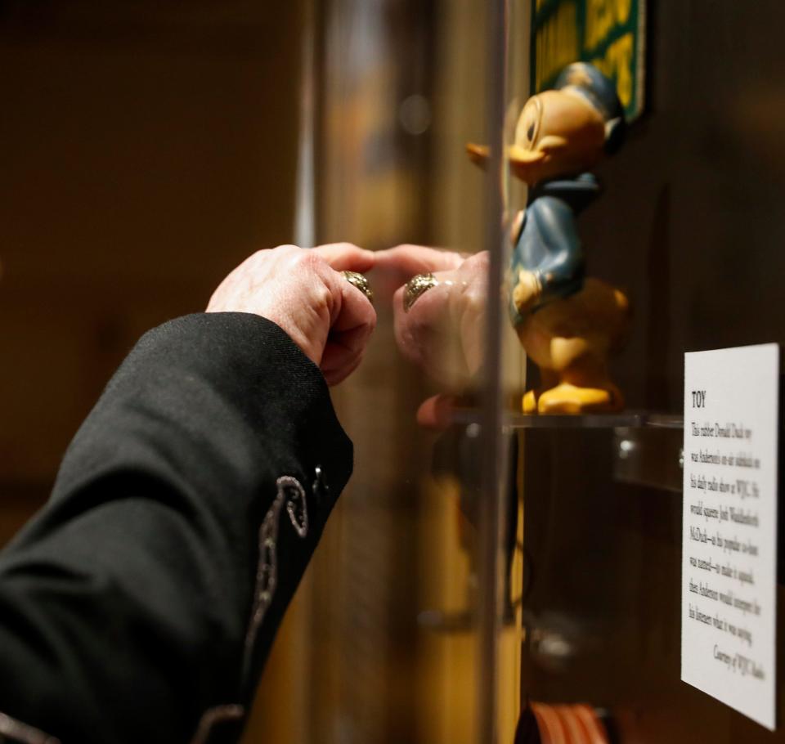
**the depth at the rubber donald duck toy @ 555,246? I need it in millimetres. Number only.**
865

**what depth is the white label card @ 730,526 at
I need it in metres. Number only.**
0.742

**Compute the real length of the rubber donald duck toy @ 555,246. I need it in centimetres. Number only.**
22.3

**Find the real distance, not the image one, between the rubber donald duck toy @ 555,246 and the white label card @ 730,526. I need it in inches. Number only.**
8.8

